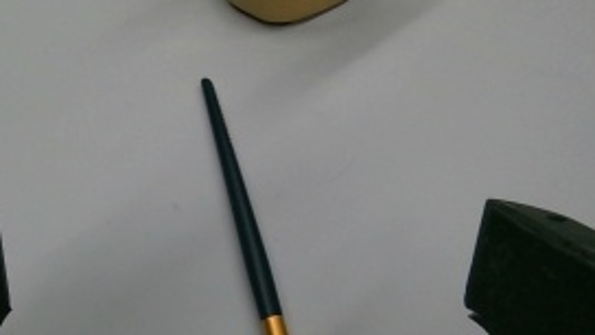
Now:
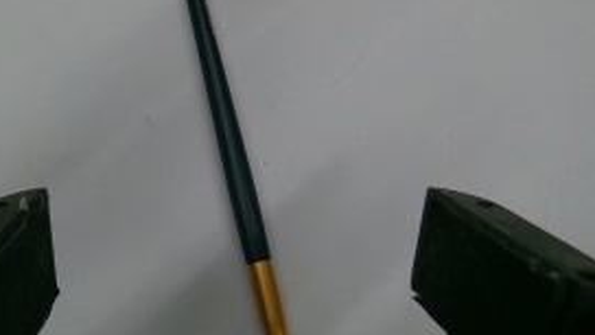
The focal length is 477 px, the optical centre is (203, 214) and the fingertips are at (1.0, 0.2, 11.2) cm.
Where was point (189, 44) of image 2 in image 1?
[212, 153]
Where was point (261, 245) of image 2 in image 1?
[273, 303]
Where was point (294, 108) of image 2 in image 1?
[300, 196]
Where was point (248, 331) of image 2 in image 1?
out of view
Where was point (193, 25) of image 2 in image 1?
[215, 140]
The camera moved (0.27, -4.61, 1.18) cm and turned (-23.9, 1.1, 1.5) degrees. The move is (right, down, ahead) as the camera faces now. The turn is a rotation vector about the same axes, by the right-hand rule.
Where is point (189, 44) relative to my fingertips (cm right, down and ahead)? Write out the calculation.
In image 1: (212, 153)
Lens distortion: small
Corrected for the turn = (212, 153) rotated by (23.9, -1.1, -1.5) degrees = (199, -75)
Disparity in y = -75 - 44 = -119 px
Pixels from centre = -75 - 214 = -289 px
Depth = (focal length × move down - pixels from centre × move ahead) / disparity = (477 × (-4.61) - (-289) × 1.18) / (-119) = (-2198.97 - (-341.02)) / (-119) = -1857.95 / (-119) = 15.6 cm
Right of the camera = (x - centre x) × depth / focal length = (189 - 203) × 15.6 / 477 = -0.5 cm
Down from the camera = (y - centre y) × depth / focal length = (44 - 214) × 15.6 / 477 = -5.6 cm
From the fingertips = (right, down, depth) - fingertips = (-0.5, -5.6, 15.6) - (1.0, 0.2, 11.2) = (-1.5, -5.8, 4.4) cm
Would closing now pinch that exact spot? no
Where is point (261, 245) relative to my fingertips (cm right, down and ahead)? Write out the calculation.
In image 1: (273, 303)
Lens distortion: small
Corrected for the turn = (273, 303) rotated by (23.9, -1.1, -1.5) degrees = (264, 99)
Disparity in y = 99 - 245 = -146 px
Pixels from centre = 99 - 214 = -115 px
Depth = (focal length × move down - pixels from centre × move ahead) / disparity = (477 × (-4.61) - (-115) × 1.18) / (-146) = (-2198.97 - (-135.7)) / (-146) = -2063.27 / (-146) = 14.1 cm
Right of the camera = (x - centre x) × depth / focal length = (261 - 203) × 14.1 / 477 = 1.7 cm
Down from the camera = (y - centre y) × depth / focal length = (245 - 214) × 14.1 / 477 = 0.9 cm
From the fingertips = (right, down, depth) - fingertips = (1.7, 0.9, 14.1) - (1.0, 0.2, 11.2) = (0.7, 0.7, 2.9) cm
Would closing now pinch that exact spot? no
